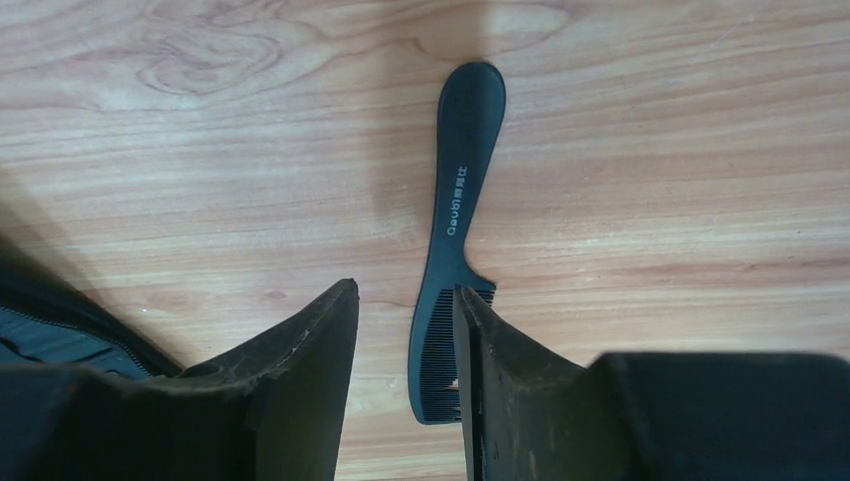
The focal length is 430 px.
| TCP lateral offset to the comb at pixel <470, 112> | 0.9 inches to the right |
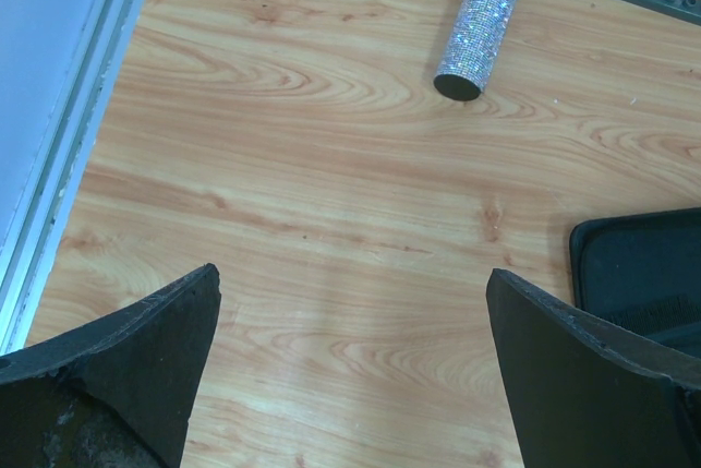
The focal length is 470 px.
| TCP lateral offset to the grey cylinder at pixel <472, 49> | 3.4 inches to the right |
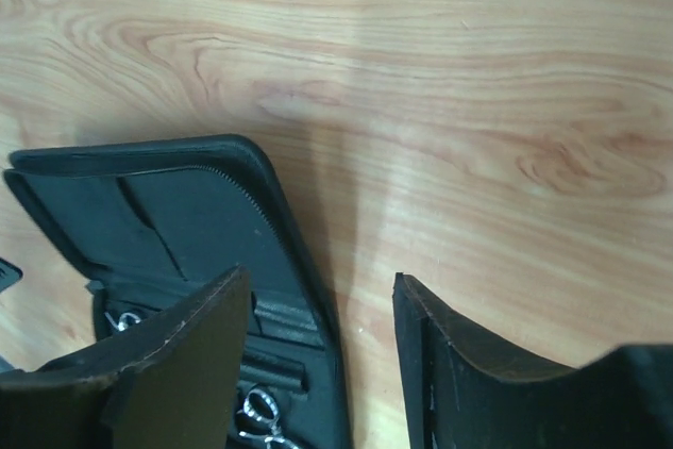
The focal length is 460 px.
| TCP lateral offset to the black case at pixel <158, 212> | 3.7 inches to the left |
